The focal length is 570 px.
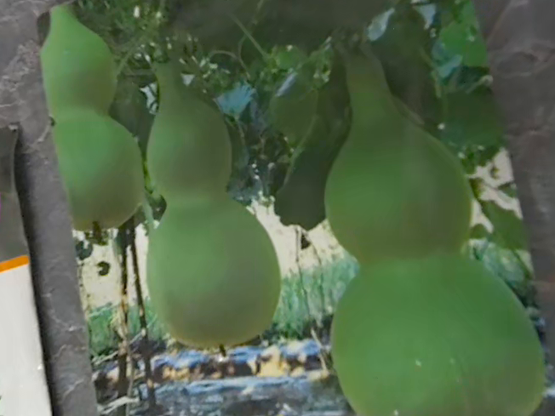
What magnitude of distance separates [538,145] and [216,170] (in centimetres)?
7.4

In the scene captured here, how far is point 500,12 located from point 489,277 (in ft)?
0.174

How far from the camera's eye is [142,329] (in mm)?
160

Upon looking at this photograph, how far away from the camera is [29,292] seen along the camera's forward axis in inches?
6.78

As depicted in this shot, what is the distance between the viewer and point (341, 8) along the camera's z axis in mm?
134

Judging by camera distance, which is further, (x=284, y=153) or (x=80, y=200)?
(x=80, y=200)

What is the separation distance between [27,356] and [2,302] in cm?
1.8

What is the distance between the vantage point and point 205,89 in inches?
5.82

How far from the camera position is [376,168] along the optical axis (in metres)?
0.134

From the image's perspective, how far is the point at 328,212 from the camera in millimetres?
139

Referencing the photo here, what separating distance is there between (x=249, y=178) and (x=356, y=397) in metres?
0.055

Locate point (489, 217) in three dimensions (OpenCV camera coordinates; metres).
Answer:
(0.044, 0.001, 0.127)

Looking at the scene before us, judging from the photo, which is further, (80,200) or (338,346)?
(80,200)

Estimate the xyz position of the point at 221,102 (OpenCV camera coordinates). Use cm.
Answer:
(-1.5, -2.6, 14.7)

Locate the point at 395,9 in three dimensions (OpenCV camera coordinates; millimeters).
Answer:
(26, -42, 130)

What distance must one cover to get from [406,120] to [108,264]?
9.0cm

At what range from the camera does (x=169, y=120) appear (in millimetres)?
152

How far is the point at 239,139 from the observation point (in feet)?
0.479

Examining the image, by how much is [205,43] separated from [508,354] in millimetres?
98

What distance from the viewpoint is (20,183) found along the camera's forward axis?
17.5 cm
